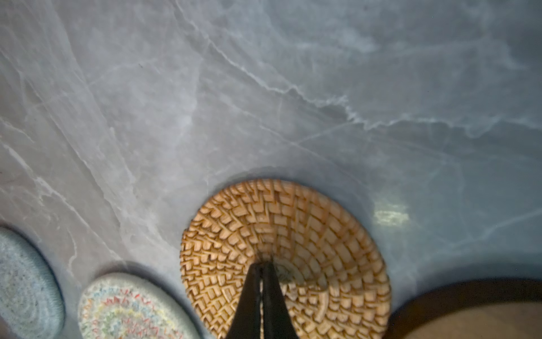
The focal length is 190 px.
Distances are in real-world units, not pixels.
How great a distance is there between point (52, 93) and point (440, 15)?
7.78 inches

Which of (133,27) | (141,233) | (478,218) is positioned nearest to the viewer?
(478,218)

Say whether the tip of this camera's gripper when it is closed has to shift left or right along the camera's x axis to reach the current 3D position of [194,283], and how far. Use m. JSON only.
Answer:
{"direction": "left", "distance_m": 0.040}

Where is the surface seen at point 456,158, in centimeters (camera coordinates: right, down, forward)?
(7.1, -0.2, 7.1)

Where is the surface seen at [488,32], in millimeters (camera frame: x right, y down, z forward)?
(73, -40, 62)

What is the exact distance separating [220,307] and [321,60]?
12.8cm

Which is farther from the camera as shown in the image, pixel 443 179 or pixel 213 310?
pixel 213 310

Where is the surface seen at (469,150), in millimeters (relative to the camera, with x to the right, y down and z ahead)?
(75, -4, 69)

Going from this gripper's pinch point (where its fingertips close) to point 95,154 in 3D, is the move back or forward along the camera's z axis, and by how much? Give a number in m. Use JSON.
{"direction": "forward", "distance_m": 0.023}

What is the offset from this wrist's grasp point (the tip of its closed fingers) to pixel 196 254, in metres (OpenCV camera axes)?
(-0.037, -0.004, 0.012)

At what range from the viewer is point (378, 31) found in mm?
69

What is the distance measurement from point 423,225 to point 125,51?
0.521ft

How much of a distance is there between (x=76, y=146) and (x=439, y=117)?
7.48 inches

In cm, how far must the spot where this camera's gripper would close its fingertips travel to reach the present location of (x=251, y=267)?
1.0

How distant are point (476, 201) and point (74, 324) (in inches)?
11.31

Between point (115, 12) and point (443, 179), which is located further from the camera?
point (115, 12)

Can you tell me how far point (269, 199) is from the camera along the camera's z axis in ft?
0.294

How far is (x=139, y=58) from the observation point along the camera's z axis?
0.317 ft

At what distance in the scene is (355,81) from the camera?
0.074 metres

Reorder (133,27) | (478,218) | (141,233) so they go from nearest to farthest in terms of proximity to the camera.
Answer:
(478,218) < (133,27) < (141,233)

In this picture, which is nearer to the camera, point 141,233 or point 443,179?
point 443,179

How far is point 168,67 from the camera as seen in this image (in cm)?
9.3

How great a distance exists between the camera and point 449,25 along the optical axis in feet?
0.210

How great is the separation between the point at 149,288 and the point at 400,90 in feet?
0.550

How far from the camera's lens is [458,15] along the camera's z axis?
63 millimetres

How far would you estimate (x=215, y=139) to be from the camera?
95 millimetres

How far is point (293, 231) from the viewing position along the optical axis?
88mm
